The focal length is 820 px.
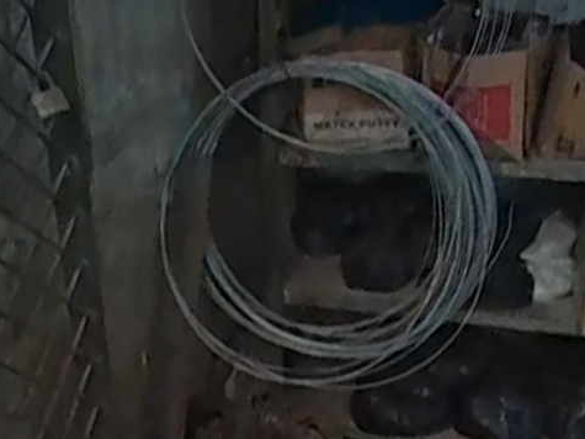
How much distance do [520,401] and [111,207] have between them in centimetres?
110.7

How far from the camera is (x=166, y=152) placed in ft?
5.777

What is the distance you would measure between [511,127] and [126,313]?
916 mm

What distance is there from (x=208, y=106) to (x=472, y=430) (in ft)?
3.423

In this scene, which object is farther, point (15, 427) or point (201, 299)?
point (201, 299)

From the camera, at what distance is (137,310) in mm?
1795

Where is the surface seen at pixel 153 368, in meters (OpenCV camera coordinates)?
(-0.315, 0.336, 1.844)

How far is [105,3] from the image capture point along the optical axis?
5.068 ft

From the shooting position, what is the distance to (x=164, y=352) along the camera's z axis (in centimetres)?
185.3

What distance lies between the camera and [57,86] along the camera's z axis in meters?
1.283

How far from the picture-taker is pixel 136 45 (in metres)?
1.629

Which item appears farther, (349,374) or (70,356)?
(349,374)

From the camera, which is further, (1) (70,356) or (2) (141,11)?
(2) (141,11)

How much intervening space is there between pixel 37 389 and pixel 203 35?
831 millimetres

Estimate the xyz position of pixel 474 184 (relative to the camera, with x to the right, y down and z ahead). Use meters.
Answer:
(0.388, -0.075, 1.741)

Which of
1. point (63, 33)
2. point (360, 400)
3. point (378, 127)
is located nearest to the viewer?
point (63, 33)

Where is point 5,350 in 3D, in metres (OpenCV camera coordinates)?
(-0.468, 0.214, 1.328)

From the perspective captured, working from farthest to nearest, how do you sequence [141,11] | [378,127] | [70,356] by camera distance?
[378,127], [141,11], [70,356]

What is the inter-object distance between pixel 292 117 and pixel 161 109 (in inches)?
12.54

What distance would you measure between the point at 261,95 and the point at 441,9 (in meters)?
0.446

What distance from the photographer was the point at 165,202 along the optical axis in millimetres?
1794

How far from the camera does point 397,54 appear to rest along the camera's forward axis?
1.842 meters

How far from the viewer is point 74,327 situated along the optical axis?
4.838 feet
